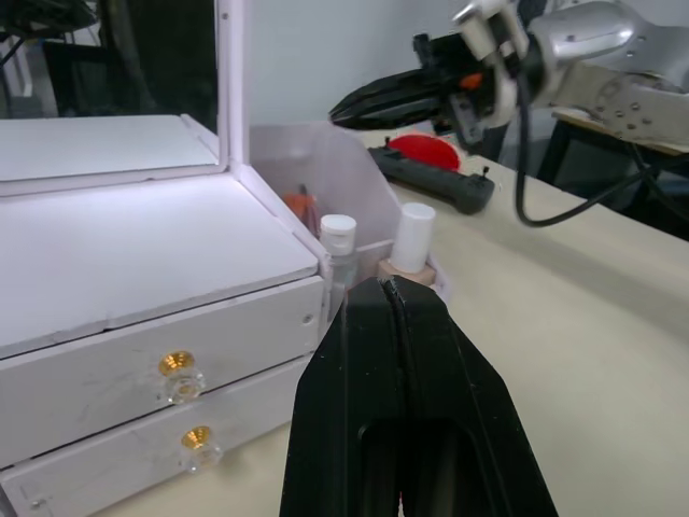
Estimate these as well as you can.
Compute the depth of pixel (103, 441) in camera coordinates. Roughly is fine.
18 cm.
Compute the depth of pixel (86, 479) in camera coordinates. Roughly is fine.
19 cm.
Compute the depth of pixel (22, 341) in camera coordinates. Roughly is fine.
15 cm.
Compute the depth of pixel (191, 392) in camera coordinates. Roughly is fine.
19 cm.
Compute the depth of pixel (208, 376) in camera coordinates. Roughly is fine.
20 cm.
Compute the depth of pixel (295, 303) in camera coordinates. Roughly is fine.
21 cm.
